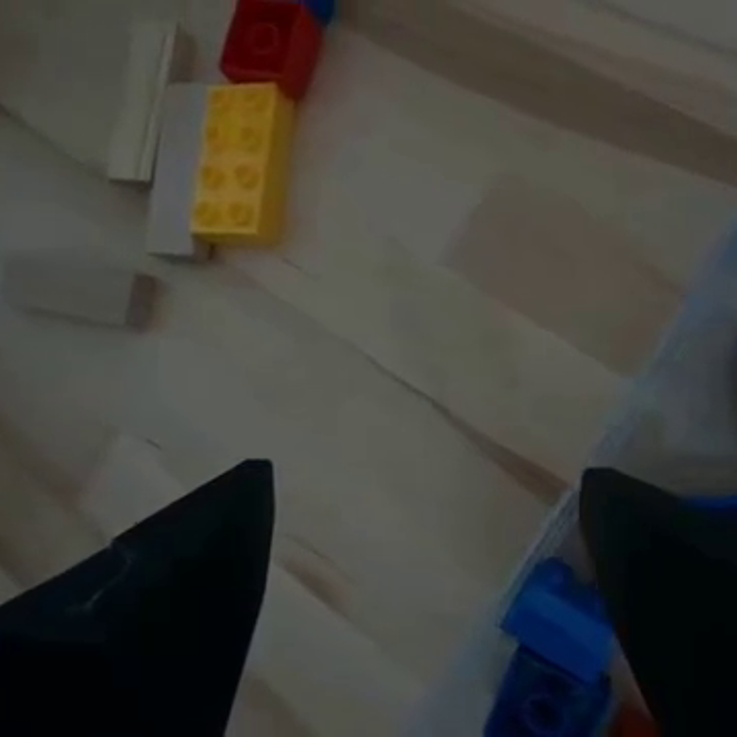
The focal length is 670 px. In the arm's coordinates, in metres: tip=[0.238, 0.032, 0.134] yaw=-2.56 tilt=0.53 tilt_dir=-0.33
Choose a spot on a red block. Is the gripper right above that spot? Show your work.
Red block: pixel (273, 39)
Spot straight below the gripper: (533, 443)
Offset right in the picture ≈ -0.100 m
Offset up in the picture ≈ 0.163 m
Picture right, in the arm's axes = (cos(yaw), sin(yaw)) = (cos(-2.56), sin(-2.56)) = (-0.836, -0.549)
Picture up, in the arm's axes = (-sin(yaw), cos(yaw)) = (0.549, -0.836)
Move = offset right * picture right + offset up * picture up = -0.100 * (-0.836, -0.549) + 0.163 * (0.549, -0.836) = (0.173, -0.081) m
New position = tip + move = (0.238, 0.032) + (0.173, -0.081) = (0.411, -0.049) m
Distance to move = sqrt(0.173^2 + (-0.081)^2) = 0.191 m
Lined up (within 0.02 m)? 0.191 >= 0.02, so no
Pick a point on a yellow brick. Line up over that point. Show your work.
Yellow brick: pixel (240, 183)
Spot straight below the gripper: (533, 443)
Offset right in the picture ≈ -0.112 m
Offset up in the picture ≈ 0.104 m
Picture right, in the arm's axes = (cos(yaw), sin(yaw)) = (cos(-2.56), sin(-2.56)) = (-0.836, -0.549)
Picture up, in the arm's axes = (-sin(yaw), cos(yaw)) = (0.549, -0.836)
Move = offset right * picture right + offset up * picture up = -0.112 * (-0.836, -0.549) + 0.104 * (0.549, -0.836) = (0.151, -0.025) m
New position = tip + move = (0.238, 0.032) + (0.151, -0.025) = (0.389, 0.007) m
Distance to move = sqrt(0.151^2 + (-0.025)^2) = 0.153 m
Lined up before moving (within 0.02 m)? 0.153 >= 0.02, so no
